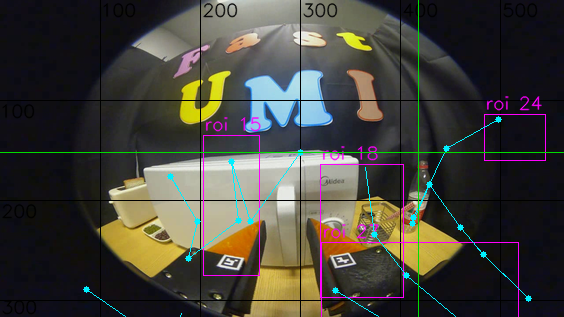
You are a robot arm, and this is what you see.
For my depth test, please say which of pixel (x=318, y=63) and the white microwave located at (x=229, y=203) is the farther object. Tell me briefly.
Pixel (x=318, y=63), it's more distant.
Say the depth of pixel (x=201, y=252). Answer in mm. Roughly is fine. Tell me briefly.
Maybe 65 millimeters.
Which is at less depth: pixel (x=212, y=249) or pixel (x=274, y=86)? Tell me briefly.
Going with pixel (x=212, y=249).
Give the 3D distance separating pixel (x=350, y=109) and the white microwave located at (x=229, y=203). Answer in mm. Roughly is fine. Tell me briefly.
Looks like 557 millimeters.
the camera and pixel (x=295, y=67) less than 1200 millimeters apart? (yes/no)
yes
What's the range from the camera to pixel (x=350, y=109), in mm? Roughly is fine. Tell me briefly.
About 498 millimeters from the camera.
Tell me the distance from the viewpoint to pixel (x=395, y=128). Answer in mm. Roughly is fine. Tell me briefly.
492 millimeters, roughly.
